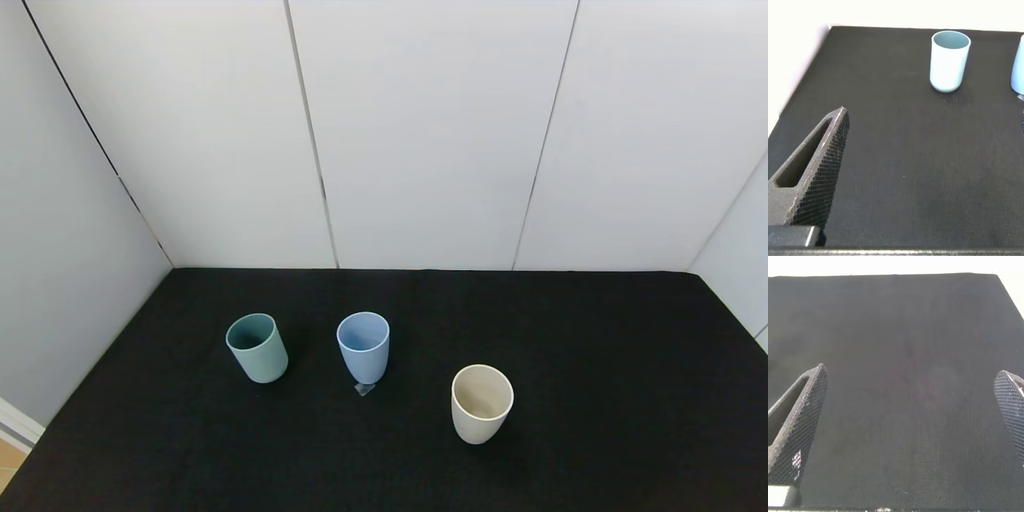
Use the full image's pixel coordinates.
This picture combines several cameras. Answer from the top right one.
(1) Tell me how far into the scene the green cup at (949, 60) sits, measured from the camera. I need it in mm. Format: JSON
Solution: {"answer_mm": 412}
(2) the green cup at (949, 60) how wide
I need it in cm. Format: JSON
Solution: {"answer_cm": 6.6}
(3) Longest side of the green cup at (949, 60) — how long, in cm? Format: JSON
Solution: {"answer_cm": 11.7}
